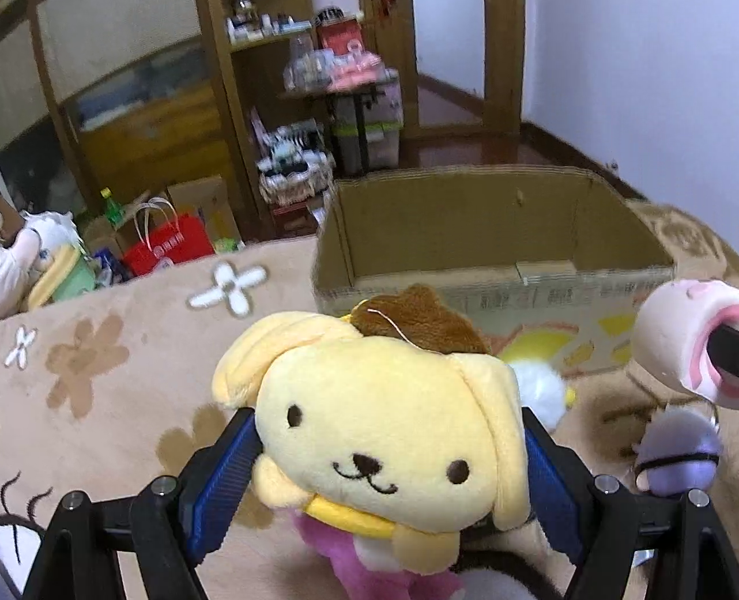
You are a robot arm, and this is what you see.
Comparing how far the white fluffy ball at (540, 390) and the tan flowered blanket at (102, 367) are from the camera, the farther is the tan flowered blanket.
Between the spot at (579, 47) and the yellow dog plush at (384, 430), the greater distance from the camera belongs to the spot at (579, 47).
The spot at (289, 399) and the spot at (343, 301) differ in depth, and the closer of them is the spot at (289, 399).
As for the spot at (278, 88) and the spot at (150, 487), the farther away is the spot at (278, 88).
